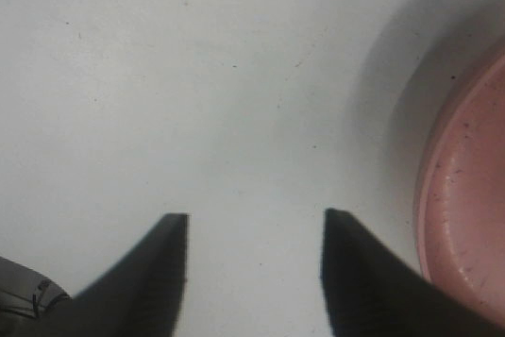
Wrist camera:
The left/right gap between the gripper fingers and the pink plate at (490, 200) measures 122 millimetres right.
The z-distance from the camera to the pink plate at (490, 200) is 241 millimetres.
